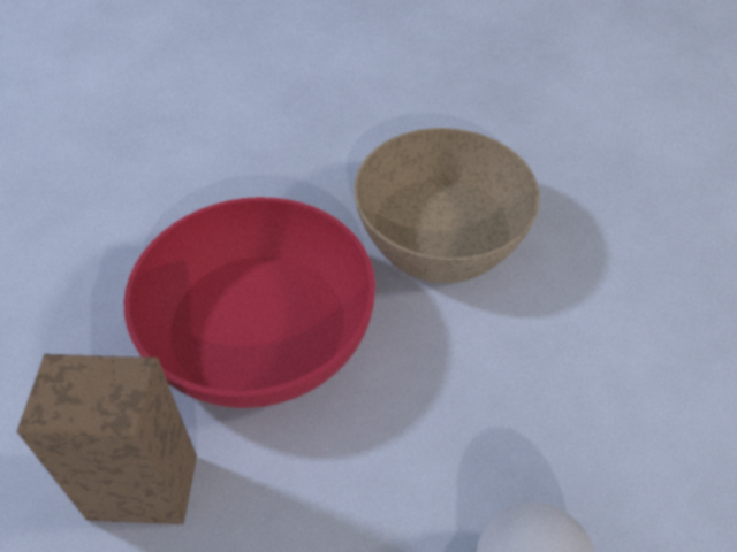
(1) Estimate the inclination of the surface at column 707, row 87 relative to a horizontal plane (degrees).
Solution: 0
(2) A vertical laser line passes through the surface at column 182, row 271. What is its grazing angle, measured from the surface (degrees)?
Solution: 35
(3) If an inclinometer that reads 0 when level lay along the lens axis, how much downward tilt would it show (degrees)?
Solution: 52
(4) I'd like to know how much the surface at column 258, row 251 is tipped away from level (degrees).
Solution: 47
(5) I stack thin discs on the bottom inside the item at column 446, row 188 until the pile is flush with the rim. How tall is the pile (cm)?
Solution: 2.5
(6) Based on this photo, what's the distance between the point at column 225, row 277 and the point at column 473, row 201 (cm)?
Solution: 12.4
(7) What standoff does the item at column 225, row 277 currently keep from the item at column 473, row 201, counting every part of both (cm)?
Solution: 0.7
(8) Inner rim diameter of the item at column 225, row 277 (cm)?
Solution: 9.6
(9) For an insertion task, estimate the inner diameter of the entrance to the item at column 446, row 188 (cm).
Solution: 8.0
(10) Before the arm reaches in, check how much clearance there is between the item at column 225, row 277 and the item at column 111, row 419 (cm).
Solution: 1.3
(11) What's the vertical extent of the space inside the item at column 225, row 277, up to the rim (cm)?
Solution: 2.5
